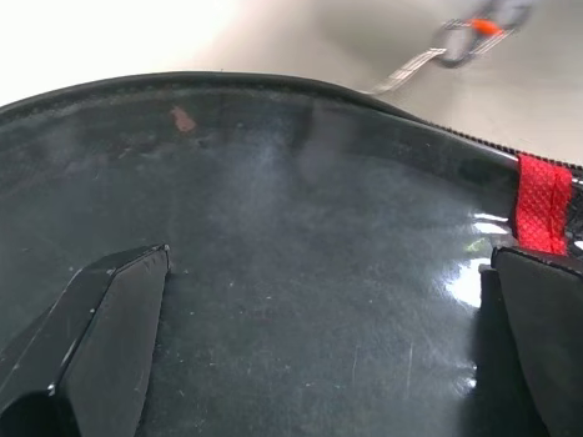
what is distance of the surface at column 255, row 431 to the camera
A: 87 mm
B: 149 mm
A
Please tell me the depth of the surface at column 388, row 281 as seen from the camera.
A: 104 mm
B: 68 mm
A
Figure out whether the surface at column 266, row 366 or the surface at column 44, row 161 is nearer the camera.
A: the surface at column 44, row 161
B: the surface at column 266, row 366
B
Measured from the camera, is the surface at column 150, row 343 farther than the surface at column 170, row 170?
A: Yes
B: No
B
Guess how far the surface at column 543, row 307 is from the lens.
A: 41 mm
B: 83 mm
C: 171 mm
B
